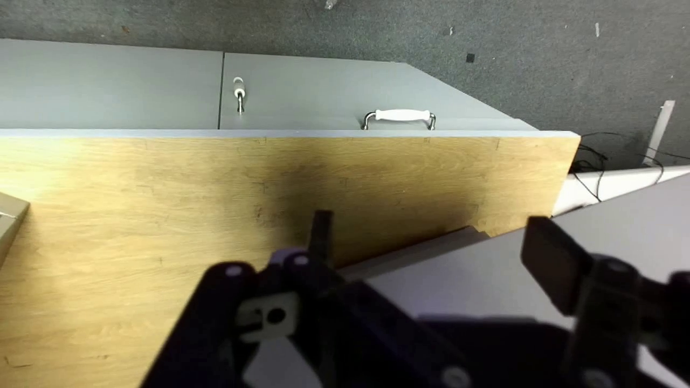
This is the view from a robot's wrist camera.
Q: Say the depth of the point at (158, 95). Answer in a sentence.
A: The camera's distance to the point at (158, 95) comes out to 73.6 centimetres.
Q: Is it the case that the point at (579, 230) is closer to the camera than the point at (516, 100)?
A: Yes.
Q: distance from camera to the point at (581, 296)? Answer in a sentence.
A: The point at (581, 296) appears at a camera distance of 9.7 centimetres.
Q: Checking: how far is the point at (675, 244) from my camera right now? Answer in a sentence.
A: The camera is separated from the point at (675, 244) by 23.6 centimetres.
Q: How much distance lies between the point at (581, 296) and the point at (675, 244), point to point? Answer in a sentence.
A: The direct distance between the point at (581, 296) and the point at (675, 244) works out to 19.6 centimetres.
Q: how far away is the point at (346, 124) from the camera in this shot
Tell me briefly.
A: The point at (346, 124) is at a depth of 70.7 centimetres.
